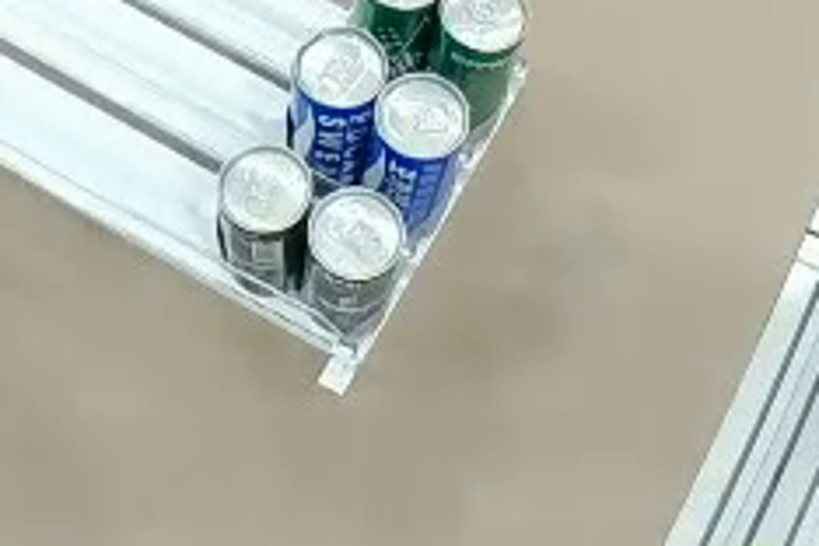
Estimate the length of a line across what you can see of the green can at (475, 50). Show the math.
Real size ~ 4.9 cm
Opposite edges: (434, 45), (521, 56)
Apparent size = sqrt((521 - 434)**2 + (56 - 45)**2) = 88 px
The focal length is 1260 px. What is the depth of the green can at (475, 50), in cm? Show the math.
Depth = focal length * real size / apparent size = 1260 * 4.9 / 88 = 70.2 cm
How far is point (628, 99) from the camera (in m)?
0.850
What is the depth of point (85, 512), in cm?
72.0
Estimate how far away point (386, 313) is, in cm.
77.4
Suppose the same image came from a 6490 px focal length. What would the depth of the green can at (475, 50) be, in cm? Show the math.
Depth = focal length * real size / apparent size = 6490 * 4.9 / 88 = 361.4 cm
